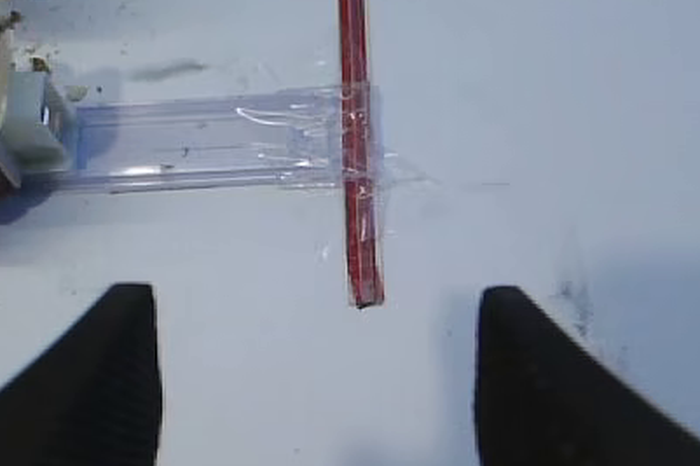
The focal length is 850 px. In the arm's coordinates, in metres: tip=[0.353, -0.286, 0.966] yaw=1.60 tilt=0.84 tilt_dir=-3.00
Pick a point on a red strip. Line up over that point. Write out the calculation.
Red strip: pixel (362, 236)
Where the gripper would land: (376, 455)
Offset right in the image ~ -0.003 m
Offset up in the image ~ 0.073 m
Image right, in the arm's axes = (cos(yaw), sin(yaw)) = (cos(1.60), sin(1.60)) = (-0.029, 1.000)
Image up, in the arm's axes = (-sin(yaw), cos(yaw)) = (-1.000, -0.029)
Move = offset right * image right + offset up * image up = -0.003 * (-0.029, 1.000) + 0.073 * (-1.000, -0.029) = (-0.073, -0.005) m
Target = tip + move = (0.353, -0.286) + (-0.073, -0.005) = (0.280, -0.291) m
Distance to move = sqrt((-0.073)**2 + (-0.005)**2) = 0.073 m
Lined up already (within 0.02 m)? 0.073 >= 0.02, so no
